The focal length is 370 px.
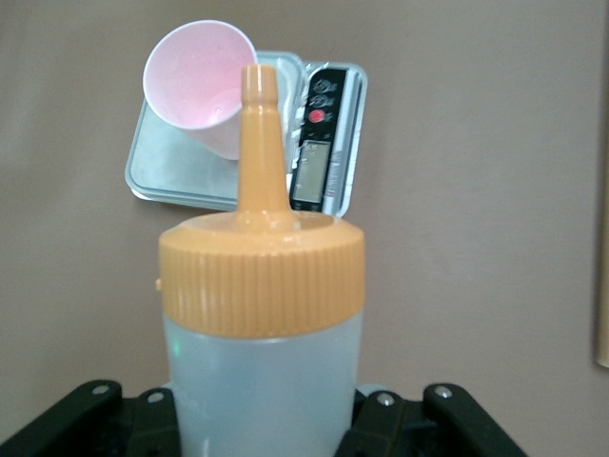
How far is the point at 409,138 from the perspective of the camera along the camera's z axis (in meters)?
0.328

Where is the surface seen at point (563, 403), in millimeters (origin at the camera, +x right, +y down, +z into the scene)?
(192, 129, 272)

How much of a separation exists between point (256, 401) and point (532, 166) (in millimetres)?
319

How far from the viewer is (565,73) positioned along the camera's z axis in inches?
12.46

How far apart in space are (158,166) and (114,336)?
0.533ft

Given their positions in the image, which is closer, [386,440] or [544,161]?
[386,440]

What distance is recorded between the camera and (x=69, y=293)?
13.91 inches

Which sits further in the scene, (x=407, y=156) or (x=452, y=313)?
(x=407, y=156)

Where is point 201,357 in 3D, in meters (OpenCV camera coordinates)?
(-0.022, 0.027, 0.077)

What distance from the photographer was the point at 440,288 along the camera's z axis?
0.987 ft

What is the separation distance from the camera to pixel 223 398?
77mm

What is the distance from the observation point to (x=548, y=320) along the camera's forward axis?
0.284 m

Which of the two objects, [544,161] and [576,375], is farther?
[544,161]

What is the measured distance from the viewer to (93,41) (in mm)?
405

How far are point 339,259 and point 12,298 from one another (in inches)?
16.16

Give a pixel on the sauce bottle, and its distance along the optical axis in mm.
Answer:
(262, 323), 73 mm

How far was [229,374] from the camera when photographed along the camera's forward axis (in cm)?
7.6

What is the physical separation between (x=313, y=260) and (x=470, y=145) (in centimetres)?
29.0
